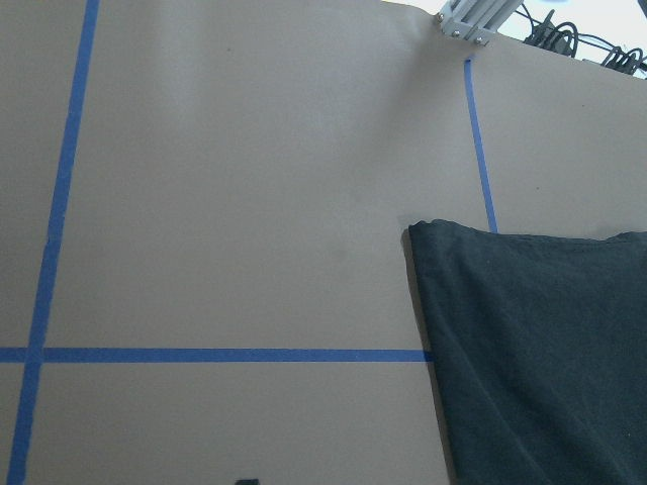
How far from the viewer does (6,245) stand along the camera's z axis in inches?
12.85

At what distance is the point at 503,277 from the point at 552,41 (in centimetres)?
48.3

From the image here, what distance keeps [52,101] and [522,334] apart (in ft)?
1.483

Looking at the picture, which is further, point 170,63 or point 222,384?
point 170,63

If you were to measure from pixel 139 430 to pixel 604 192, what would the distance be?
565mm

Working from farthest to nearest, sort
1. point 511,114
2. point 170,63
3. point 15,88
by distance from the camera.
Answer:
point 511,114, point 170,63, point 15,88

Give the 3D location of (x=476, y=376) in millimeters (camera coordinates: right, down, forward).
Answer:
(134, 115, 413)

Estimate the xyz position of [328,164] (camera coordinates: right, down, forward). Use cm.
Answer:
(0.4, -7.6, 44.3)

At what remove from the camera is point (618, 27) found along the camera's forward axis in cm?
89.4

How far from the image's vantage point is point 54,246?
0.337m

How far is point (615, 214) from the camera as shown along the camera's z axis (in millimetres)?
567

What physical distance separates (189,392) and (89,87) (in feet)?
0.849

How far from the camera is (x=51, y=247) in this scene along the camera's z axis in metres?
0.336

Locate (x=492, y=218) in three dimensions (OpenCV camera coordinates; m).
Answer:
(0.177, -0.028, 0.494)

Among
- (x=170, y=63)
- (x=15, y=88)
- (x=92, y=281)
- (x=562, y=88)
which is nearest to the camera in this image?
(x=92, y=281)

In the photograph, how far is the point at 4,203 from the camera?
1.098 feet

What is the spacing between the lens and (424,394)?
40.0 cm

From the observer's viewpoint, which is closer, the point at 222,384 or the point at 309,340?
the point at 222,384

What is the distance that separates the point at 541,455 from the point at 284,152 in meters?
0.355

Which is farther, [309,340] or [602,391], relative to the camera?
[602,391]

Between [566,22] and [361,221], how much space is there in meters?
0.529

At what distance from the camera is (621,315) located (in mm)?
505

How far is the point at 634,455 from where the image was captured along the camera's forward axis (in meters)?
0.451
